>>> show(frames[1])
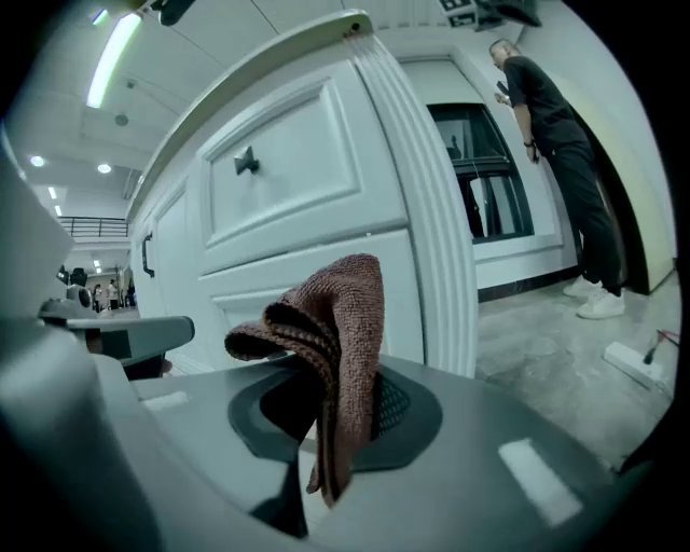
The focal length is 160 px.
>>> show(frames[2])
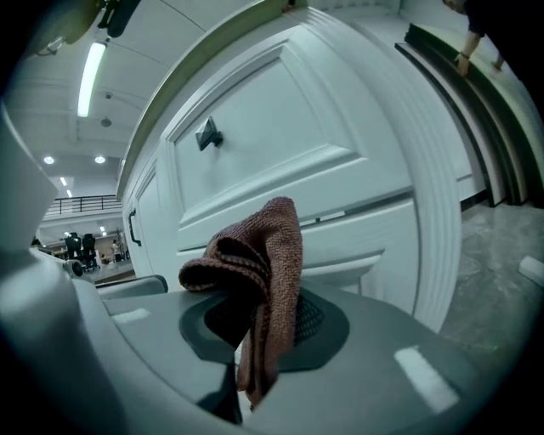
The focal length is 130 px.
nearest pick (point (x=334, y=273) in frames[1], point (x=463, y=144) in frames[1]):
point (x=334, y=273) in frames[1]
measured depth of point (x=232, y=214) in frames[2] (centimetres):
12.3
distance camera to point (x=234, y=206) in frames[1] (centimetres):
18.0
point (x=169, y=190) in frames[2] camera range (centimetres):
17.6
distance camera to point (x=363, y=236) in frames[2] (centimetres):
8.0
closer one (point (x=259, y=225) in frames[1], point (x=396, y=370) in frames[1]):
point (x=396, y=370) in frames[1]
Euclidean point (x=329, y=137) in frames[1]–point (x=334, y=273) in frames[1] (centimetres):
14.7
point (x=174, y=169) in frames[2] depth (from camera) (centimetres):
16.7
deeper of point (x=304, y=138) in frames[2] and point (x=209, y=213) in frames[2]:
point (x=209, y=213) in frames[2]
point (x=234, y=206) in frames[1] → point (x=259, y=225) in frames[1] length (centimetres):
6.1
